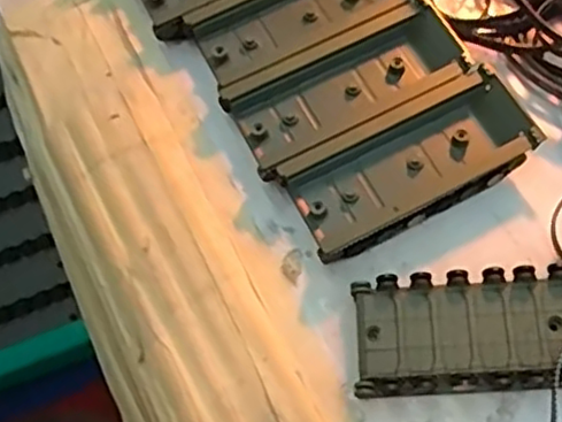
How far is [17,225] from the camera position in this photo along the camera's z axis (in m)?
0.560

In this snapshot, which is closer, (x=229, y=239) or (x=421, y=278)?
(x=421, y=278)

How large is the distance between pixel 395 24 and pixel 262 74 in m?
0.062

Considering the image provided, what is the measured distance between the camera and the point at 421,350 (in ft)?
0.851

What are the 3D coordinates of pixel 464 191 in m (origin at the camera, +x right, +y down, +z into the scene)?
(0.075, -0.008, 0.291)

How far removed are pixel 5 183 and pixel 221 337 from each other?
0.357 meters

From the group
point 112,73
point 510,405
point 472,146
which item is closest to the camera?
point 510,405

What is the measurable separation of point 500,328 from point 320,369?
68mm

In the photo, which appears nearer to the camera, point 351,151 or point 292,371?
point 292,371

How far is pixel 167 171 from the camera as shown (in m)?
0.311

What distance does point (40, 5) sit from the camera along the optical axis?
36.3cm

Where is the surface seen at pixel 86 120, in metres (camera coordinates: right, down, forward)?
(-0.082, -0.038, 0.325)

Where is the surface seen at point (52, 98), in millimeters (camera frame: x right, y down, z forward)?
(-99, -49, 336)

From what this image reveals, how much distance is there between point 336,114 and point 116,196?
9.6 centimetres

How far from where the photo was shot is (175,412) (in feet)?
0.879

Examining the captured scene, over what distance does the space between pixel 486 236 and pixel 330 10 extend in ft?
0.406

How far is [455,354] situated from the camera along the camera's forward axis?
25.6 cm

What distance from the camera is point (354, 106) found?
31.0cm

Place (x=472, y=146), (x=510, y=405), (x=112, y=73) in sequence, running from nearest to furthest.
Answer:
(x=510, y=405) → (x=472, y=146) → (x=112, y=73)

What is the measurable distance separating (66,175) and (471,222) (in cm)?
16.9

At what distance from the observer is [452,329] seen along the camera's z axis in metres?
0.260

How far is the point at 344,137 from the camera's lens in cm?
29.9

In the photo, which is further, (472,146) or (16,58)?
(16,58)
